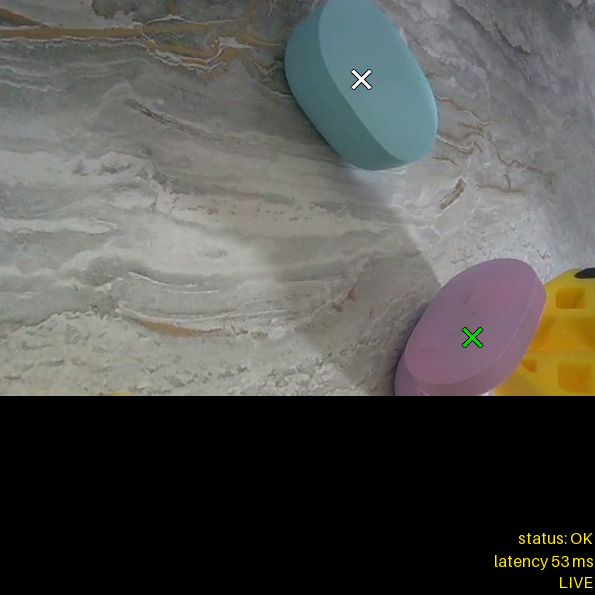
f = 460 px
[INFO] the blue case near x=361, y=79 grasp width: 1.7 in
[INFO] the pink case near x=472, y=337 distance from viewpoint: 5.7 in
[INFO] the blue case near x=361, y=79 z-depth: 5.5 in
